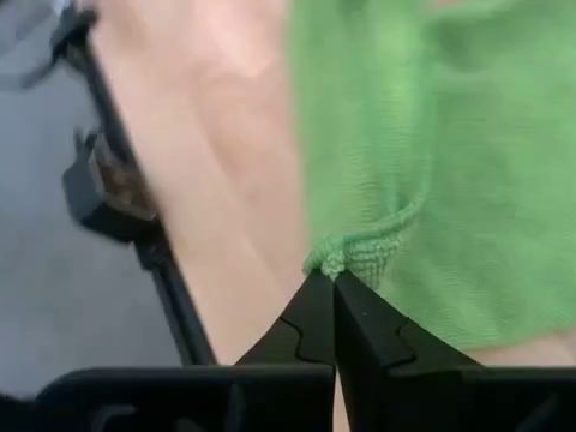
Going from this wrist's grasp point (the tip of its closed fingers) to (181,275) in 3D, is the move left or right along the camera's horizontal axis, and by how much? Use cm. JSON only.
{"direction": "left", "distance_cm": 8.2}

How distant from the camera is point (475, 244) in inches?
7.58

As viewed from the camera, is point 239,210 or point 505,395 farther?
point 239,210

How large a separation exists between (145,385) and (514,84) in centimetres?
24.1

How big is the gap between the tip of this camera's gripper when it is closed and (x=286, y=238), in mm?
127

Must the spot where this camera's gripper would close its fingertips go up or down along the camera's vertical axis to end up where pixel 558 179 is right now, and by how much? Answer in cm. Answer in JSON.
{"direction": "up", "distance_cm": 3.8}

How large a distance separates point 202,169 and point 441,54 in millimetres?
173

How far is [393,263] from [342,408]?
76 millimetres

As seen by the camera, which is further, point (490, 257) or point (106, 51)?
point (106, 51)

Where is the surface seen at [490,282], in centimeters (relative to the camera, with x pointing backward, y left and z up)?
(-18.5, -9.8, -3.2)

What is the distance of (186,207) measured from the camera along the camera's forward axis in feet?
0.889

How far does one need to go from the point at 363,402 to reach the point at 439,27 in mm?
237

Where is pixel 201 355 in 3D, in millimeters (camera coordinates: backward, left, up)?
(-227, 50, -81)

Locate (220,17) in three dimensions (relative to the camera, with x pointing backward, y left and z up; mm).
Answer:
(-334, 58, 170)

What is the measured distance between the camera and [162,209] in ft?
0.911

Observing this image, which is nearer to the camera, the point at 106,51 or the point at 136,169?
the point at 136,169

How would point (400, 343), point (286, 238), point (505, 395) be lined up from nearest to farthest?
1. point (505, 395)
2. point (400, 343)
3. point (286, 238)

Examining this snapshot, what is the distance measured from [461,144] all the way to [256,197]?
0.413 feet

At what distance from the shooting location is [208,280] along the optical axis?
243 mm

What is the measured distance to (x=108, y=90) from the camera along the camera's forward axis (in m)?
0.355

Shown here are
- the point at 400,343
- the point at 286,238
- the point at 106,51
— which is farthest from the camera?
the point at 106,51

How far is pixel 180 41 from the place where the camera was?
0.342 metres

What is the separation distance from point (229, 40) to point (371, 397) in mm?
312

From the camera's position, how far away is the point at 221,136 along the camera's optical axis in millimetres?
283

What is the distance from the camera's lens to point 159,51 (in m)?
0.348

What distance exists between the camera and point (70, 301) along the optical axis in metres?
1.376

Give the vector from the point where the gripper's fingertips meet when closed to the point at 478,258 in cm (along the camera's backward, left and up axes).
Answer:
(-8.2, -8.1, -0.2)
